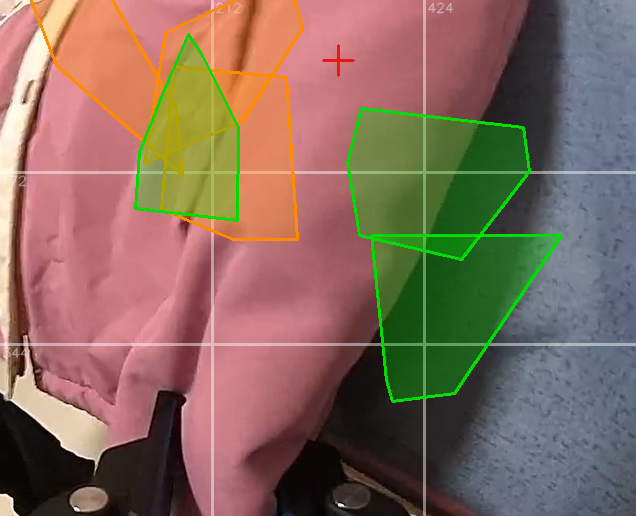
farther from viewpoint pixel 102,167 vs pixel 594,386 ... pixel 102,167
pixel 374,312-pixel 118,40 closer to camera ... pixel 374,312
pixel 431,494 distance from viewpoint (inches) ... 4.0
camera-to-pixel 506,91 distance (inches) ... 4.1
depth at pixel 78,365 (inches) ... 8.2
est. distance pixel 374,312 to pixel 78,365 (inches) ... 6.7
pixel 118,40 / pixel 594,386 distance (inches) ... 8.1
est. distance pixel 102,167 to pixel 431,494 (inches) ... 6.0
